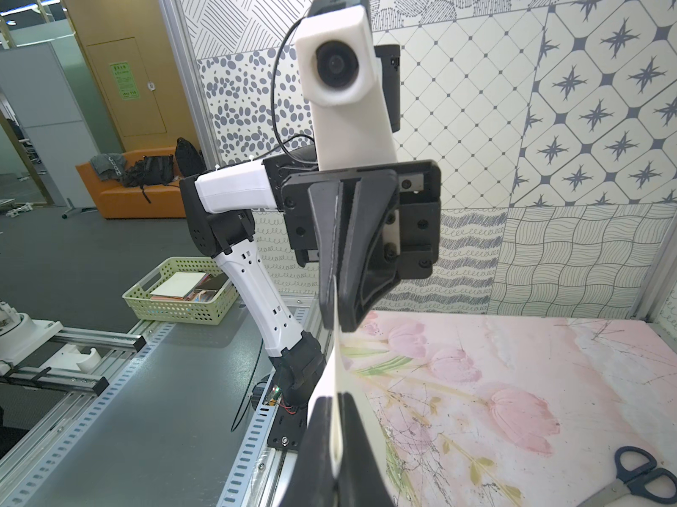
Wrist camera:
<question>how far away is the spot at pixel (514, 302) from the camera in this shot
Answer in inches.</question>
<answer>About 30.3 in.</answer>
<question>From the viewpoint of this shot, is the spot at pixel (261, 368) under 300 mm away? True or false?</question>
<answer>false</answer>
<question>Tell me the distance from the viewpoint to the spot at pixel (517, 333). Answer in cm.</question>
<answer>I'd estimate 67.9 cm.</answer>
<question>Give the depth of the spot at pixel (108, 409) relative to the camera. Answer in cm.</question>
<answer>It's 60.7 cm away.</answer>
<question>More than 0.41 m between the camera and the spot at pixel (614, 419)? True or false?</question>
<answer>true</answer>
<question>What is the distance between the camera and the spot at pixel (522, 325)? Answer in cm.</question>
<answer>Approximately 70.0 cm.</answer>
